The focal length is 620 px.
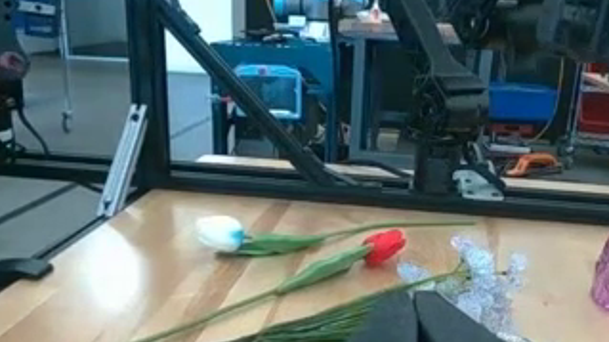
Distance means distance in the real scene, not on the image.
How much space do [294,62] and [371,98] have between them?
41.8 centimetres

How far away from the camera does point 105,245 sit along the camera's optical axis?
62.1 cm

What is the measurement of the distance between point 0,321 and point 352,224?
0.364 meters

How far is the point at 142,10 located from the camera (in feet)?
2.461

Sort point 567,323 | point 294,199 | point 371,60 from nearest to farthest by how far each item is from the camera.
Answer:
point 567,323 → point 294,199 → point 371,60

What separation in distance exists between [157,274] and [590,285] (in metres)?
0.400

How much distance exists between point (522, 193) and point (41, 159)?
0.645 m

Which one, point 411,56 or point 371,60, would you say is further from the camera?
point 371,60

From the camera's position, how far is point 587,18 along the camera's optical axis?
18.85 inches

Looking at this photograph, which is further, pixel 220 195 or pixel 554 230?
pixel 220 195

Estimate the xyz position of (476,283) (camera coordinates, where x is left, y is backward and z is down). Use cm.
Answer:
(-12.8, -44.1, 8.3)

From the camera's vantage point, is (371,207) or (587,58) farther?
(371,207)

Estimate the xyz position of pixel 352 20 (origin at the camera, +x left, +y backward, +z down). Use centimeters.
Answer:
(-22.8, -287.5, -69.3)

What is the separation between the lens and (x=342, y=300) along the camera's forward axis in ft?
1.687

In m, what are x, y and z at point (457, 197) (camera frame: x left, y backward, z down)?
(-0.189, -0.741, 0.033)

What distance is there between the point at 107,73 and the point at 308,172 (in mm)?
5205

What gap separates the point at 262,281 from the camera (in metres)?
0.548

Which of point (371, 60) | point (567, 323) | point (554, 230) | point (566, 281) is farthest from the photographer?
point (371, 60)

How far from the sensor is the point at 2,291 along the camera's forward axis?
521 mm

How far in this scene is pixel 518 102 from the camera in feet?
11.905

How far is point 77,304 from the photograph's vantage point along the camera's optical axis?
50.1cm

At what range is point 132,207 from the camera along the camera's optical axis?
73.9 centimetres

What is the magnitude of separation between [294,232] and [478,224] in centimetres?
21.7
